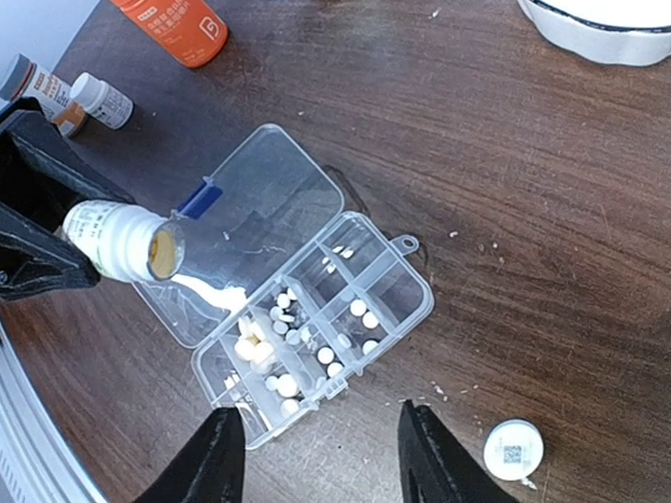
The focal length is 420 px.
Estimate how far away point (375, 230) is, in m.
0.205
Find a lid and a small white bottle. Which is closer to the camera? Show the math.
Lid: pixel (267, 201), depth ≈ 24.9 cm
Small white bottle: pixel (96, 95), depth ≈ 34.4 cm
Depths: 24.9 < 34.4
Closer to the camera: lid
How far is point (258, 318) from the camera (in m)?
0.216
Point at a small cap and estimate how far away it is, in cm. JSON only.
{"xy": [513, 447], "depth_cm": 14.1}
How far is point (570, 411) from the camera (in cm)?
14.3
